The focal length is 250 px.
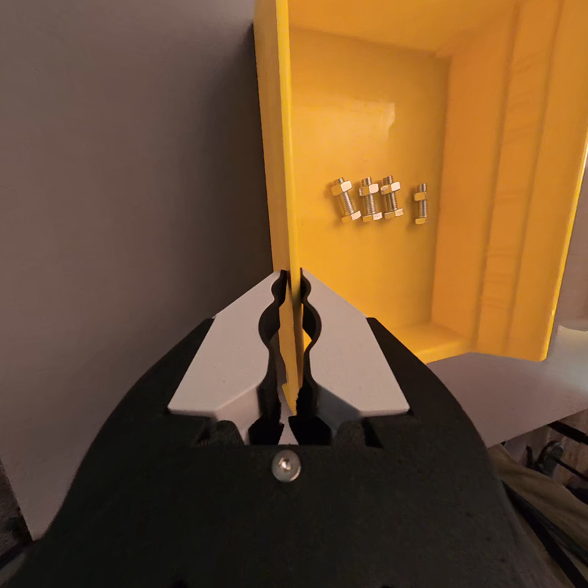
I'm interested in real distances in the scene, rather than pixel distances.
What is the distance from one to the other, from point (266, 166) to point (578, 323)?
1.769ft

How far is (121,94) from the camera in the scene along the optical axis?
163 millimetres

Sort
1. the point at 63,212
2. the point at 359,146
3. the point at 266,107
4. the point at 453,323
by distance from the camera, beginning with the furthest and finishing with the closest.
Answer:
the point at 453,323, the point at 359,146, the point at 63,212, the point at 266,107

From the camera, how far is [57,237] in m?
0.168

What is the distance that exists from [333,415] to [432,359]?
0.651ft

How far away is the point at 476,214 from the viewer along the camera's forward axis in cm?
21.9

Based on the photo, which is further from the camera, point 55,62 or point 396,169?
point 396,169

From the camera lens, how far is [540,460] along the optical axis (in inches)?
72.29

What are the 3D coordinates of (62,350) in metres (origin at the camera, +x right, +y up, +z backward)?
(-0.171, -0.042, -0.183)

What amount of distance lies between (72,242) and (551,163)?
1.108 feet

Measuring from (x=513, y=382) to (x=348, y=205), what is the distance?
0.394 m

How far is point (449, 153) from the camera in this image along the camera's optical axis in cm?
22.1

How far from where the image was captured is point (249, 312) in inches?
3.90

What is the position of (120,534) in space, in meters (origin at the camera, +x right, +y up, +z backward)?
(-0.029, -0.041, -0.042)

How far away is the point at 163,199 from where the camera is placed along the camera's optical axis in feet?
0.601

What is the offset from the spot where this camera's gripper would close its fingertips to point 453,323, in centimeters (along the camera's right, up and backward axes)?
(16.3, -4.5, -9.9)

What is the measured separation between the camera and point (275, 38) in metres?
0.102

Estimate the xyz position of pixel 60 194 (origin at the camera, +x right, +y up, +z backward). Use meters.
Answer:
(-0.155, 0.066, -0.164)

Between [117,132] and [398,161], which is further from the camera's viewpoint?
[398,161]

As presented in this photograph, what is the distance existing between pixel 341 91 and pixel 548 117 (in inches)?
5.59

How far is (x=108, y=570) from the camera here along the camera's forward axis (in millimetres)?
38

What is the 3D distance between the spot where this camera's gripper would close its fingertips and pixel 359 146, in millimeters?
125

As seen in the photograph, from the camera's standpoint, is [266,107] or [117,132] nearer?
[266,107]

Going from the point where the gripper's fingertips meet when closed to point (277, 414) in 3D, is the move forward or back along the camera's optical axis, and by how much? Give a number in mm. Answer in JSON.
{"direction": "forward", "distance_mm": 97}

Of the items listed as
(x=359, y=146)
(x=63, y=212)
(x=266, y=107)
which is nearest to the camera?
(x=266, y=107)

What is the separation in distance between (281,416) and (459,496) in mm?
229

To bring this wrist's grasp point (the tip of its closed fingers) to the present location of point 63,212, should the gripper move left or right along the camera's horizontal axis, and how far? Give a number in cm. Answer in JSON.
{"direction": "left", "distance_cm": 15.5}
